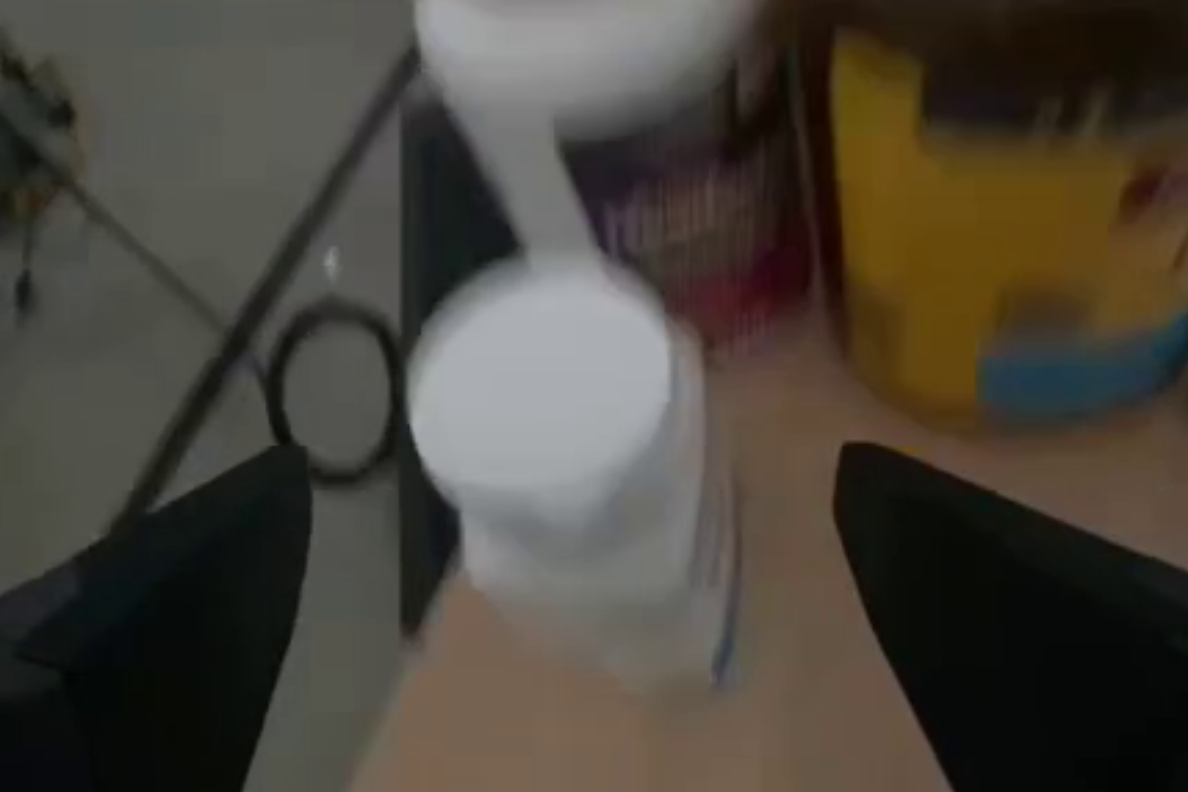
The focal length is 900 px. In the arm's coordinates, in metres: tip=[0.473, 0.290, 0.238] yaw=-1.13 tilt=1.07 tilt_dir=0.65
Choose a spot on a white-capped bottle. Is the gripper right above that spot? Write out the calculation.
White-capped bottle: pixel (555, 450)
Where the gripper would land: (604, 529)
Error right in the picture ≈ -0.004 m
Error up in the picture ≈ 0.008 m
Picture right, in the arm's axes = (cos(yaw), sin(yaw)) = (cos(-1.13), sin(-1.13)) = (0.427, -0.904)
Picture up, in the arm's axes = (-sin(yaw), cos(yaw)) = (0.904, 0.427)
Move = error right · picture right + error up · picture up = -0.004 · (0.427, -0.904) + 0.008 · (0.904, 0.427) = (0.006, 0.007) m
New position = tip + move = (0.473, 0.290) + (0.006, 0.007) = (0.479, 0.297) m
Length of the move = √(0.006² + 0.007²) = 0.009 m
Lined up (within 0.02 m)? 0.009 < 0.02, so yes
